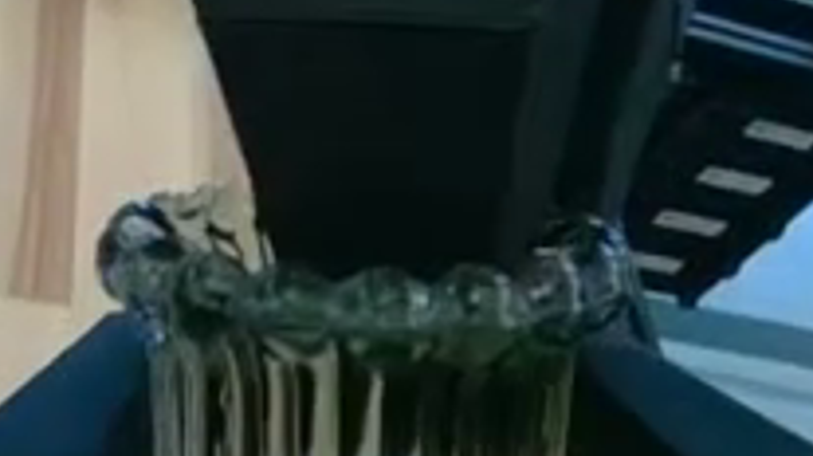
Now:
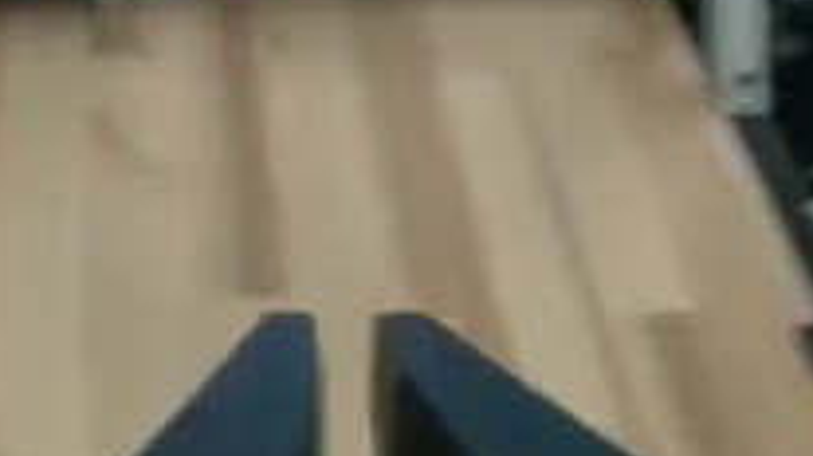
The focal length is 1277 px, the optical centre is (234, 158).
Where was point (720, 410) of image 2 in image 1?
out of view
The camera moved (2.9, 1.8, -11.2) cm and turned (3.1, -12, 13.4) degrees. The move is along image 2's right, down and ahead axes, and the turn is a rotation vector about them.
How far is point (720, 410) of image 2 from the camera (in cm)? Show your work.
In image 1: out of view, so can't triangulate
Depth ≈ 53.1 cm
